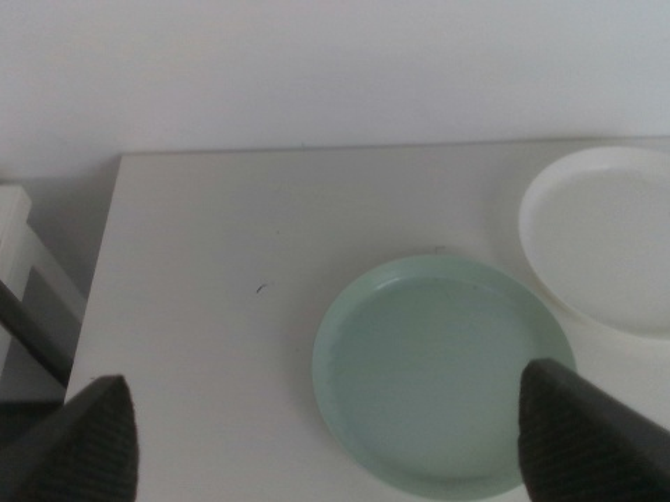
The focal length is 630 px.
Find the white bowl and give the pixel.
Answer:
(641,239)

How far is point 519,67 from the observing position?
0.533 metres

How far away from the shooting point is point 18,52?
1.681 ft

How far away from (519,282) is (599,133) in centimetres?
19.2

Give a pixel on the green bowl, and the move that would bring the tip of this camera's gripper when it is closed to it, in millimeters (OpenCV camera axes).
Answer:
[445, 377], offset (82, 62, 348)

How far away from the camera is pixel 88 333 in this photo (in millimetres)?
507

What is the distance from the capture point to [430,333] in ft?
1.602

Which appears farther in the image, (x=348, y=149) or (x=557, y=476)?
(x=348, y=149)

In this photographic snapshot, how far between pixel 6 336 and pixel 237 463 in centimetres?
25.5

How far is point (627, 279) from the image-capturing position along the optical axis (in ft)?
1.692

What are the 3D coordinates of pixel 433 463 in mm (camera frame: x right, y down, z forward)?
(66, 144, 432)

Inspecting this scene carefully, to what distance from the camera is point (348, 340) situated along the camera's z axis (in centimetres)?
48.7

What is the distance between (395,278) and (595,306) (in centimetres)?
15.5

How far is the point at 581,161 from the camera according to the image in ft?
1.905

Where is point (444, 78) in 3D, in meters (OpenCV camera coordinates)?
(0.093, -0.146, 0.542)

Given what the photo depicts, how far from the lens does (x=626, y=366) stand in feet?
1.551

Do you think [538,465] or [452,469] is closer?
[538,465]

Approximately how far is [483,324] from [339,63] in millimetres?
242
